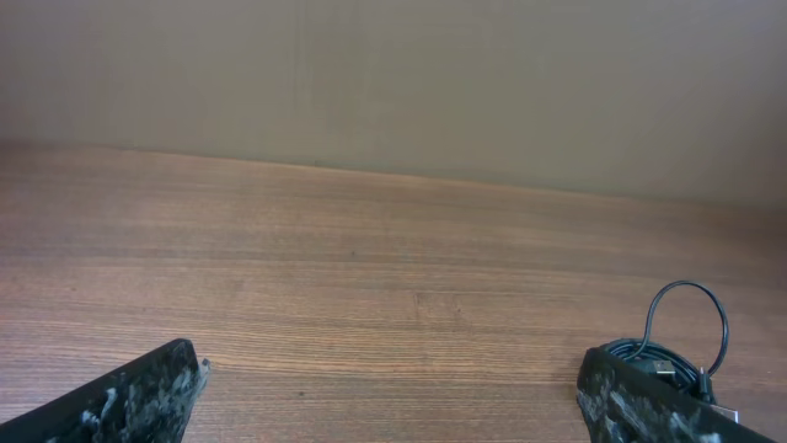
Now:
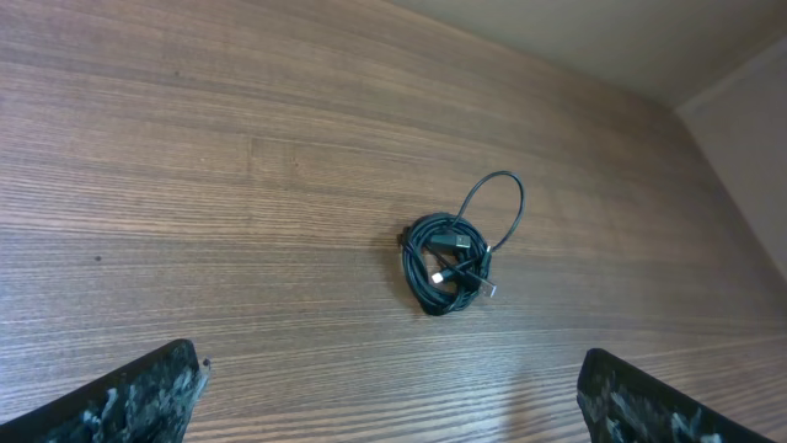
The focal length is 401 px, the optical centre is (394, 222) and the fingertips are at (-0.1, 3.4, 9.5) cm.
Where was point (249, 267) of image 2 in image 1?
[431, 403]
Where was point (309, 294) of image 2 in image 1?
[498, 432]
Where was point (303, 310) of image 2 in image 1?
out of view
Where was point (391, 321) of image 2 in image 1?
out of view
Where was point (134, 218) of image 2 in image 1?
[328, 359]
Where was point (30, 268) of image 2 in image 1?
[252, 401]
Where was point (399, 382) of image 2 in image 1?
out of view
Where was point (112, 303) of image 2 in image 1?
[312, 434]
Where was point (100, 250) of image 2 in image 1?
[303, 386]
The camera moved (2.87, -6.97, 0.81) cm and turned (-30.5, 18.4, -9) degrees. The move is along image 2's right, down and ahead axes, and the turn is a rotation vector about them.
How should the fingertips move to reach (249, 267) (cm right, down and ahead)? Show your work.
Match in image 1: (431, 403)
Lens distortion: small
Without the rotation = (431, 403) rotated by (30.5, -18.4, 9) degrees = (289, 172)
Shift in y = 172 − 267 = -95 px
Pixels from centre = 172 − 222 = -50 px
Depth = (focal length × move down − pixels from centre × move ahead) ÷ shift = (401 × (-6.97) − (-50) × 0.81) ÷ (-95) = (-2794.97 − (-40.5)) ÷ (-95) = -2754.47 ÷ (-95) = 29.0 cm
Right of the camera = (x − centre x) × depth ÷ focal length = (249 − 394) × 29.0 ÷ 401 = -10.5 cm
Down from the camera = (y − centre y) × depth ÷ focal length = (267 − 222) × 29.0 ÷ 401 = 3.3 cm
Offset = (right, down, depth) − fingertips = (-10.5, 3.3, 29.0) − (-0.1, 3.4, 9.5) = (-10.4, -0.1, 19.5) cm
Between the fingers? no
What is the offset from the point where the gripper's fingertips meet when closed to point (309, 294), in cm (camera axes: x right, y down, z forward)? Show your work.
Match in image 1: (498, 432)
Lens distortion: small
Without the rotation = (498, 432) rotated by (30.5, -18.4, 9) degrees = (347, 202)
Shift in y = 202 − 294 = -92 px
Pixels from centre = 202 − 222 = -20 px
Depth = (focal length × move down − pixels from centre × move ahead) ÷ shift = (401 × (-6.97) − (-20) × 0.81) ÷ (-92) = (-2794.97 − (-16.2)) ÷ (-92) = -2778.77 ÷ (-92) = 30.2 cm
Right of the camera = (x − centre x) × depth ÷ focal length = (309 − 394) × 30.2 ÷ 401 = -6.4 cm
Down from the camera = (y − centre y) × depth ÷ focal length = (294 − 222) × 30.2 ÷ 401 = 5.4 cm
Offset = (right, down, depth) − fingertips = (-6.4, 5.4, 30.2) − (-0.1, 3.4, 9.5) = (-6.3, 2.0, 20.7) cm
Between the fingers? no
